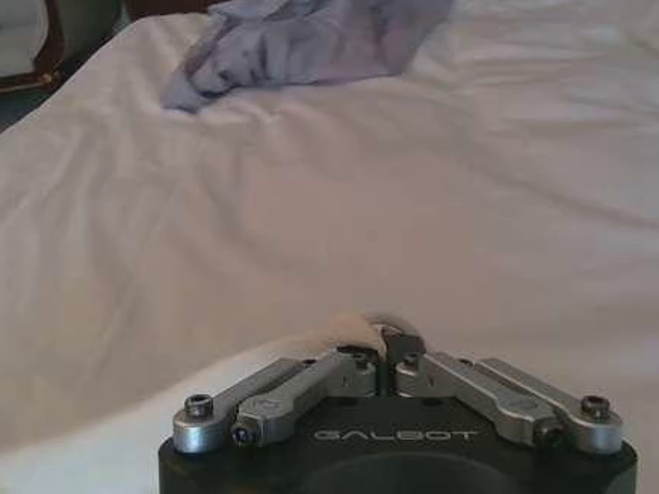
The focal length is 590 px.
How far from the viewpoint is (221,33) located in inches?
40.85

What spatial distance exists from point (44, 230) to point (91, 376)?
0.871 feet

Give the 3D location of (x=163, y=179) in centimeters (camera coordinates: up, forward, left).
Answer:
(8.4, 72.4, 20.1)

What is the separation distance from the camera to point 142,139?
0.866 metres

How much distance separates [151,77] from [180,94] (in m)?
0.228

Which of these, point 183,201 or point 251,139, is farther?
point 251,139

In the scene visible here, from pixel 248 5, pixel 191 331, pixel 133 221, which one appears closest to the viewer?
pixel 191 331

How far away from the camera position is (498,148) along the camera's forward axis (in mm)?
642

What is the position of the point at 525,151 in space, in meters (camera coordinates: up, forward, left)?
(0.103, 0.625, -0.211)

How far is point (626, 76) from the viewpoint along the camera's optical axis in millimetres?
719

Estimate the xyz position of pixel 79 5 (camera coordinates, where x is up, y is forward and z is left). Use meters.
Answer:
(1.174, 2.827, 1.211)

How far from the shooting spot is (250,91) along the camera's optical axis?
37.42 inches

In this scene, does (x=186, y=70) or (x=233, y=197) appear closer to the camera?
(x=233, y=197)

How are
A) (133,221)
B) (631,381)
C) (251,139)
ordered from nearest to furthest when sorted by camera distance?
(631,381), (133,221), (251,139)

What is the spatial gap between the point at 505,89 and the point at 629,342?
0.467m

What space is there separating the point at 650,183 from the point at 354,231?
0.909ft

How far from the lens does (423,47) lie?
0.988 meters

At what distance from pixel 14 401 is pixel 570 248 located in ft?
1.493

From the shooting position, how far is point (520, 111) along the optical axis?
70.7 cm

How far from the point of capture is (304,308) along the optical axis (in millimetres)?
492

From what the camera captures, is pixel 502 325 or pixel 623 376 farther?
pixel 502 325

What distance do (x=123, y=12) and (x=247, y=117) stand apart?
295.0 cm

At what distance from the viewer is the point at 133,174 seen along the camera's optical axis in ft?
2.478
